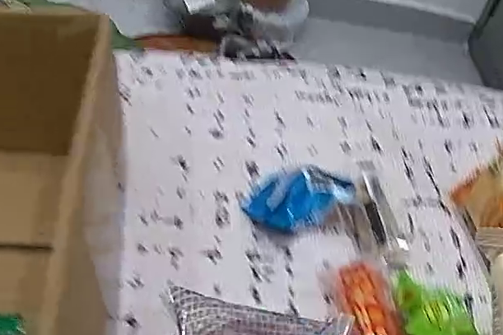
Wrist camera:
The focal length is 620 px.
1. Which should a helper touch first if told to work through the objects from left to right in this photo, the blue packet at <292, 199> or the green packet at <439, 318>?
the blue packet
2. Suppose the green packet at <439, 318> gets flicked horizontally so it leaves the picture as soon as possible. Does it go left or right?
right
